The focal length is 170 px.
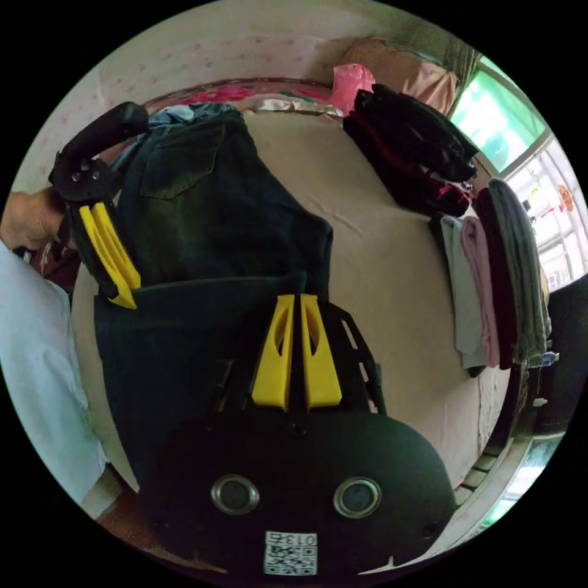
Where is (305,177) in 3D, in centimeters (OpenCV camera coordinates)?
(2.0, -25.5, 30.1)

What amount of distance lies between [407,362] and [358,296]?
149mm

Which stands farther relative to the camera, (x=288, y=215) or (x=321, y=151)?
(x=321, y=151)

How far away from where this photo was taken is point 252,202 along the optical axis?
227mm

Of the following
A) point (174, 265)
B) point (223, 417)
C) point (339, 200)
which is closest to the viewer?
point (223, 417)

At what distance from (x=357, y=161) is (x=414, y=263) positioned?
30.8 centimetres

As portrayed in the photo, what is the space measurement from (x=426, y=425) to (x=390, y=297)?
0.28m

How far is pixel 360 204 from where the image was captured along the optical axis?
30.8 centimetres

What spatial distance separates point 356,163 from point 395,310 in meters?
0.38

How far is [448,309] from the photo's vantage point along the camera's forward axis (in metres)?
0.29

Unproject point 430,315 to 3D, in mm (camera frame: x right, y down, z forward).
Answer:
(268, 28, 278)

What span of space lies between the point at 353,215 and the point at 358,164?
0.20 m

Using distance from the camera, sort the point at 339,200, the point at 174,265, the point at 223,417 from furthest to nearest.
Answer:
the point at 339,200, the point at 174,265, the point at 223,417

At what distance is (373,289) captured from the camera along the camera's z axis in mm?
267

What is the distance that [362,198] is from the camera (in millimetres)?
314

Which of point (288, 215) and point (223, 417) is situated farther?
point (288, 215)

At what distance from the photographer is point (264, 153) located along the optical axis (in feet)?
0.99

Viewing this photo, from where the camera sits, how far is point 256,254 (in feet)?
0.73

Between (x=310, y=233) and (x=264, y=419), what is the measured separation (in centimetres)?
23.1

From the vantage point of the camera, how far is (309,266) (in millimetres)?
228

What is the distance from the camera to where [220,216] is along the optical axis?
0.732 feet

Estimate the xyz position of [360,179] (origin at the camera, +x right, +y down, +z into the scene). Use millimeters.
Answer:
(154, -286, 330)

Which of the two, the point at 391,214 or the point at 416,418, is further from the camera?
the point at 391,214
